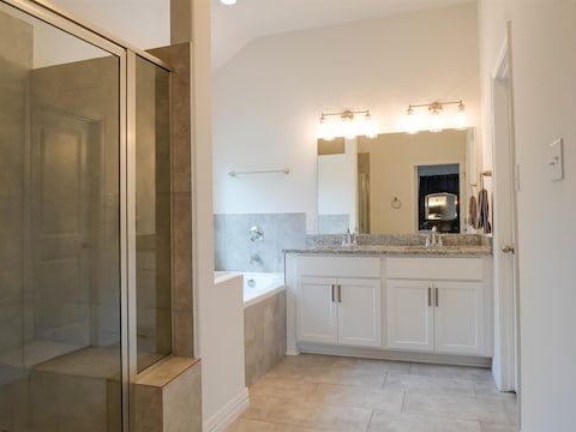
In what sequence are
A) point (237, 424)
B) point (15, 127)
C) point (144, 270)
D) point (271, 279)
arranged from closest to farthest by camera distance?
point (15, 127)
point (144, 270)
point (237, 424)
point (271, 279)

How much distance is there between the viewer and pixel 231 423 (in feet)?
6.98

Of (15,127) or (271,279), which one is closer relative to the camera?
(15,127)

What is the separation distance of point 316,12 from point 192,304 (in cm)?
268

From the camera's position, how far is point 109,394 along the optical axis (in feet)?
5.33

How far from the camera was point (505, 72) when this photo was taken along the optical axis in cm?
213

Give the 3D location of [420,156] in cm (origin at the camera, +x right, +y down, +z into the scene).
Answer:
(115, -52, 328)

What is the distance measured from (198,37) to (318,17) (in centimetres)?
186

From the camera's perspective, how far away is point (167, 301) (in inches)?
73.6

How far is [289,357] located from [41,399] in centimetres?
195

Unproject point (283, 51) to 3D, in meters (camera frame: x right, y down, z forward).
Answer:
(-0.03, -1.55, 3.67)

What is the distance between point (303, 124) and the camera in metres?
3.63

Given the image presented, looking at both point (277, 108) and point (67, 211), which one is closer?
point (67, 211)

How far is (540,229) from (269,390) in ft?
6.28

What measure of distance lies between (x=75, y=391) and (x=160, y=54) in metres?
1.49

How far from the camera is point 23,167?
54.9 inches

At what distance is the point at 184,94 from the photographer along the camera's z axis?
188 cm

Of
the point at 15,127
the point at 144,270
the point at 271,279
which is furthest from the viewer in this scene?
the point at 271,279

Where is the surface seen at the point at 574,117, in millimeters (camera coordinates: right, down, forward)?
(740, -256, 942)

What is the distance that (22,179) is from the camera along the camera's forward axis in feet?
4.57

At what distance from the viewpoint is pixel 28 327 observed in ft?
4.69

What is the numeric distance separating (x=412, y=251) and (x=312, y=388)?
1.19 meters
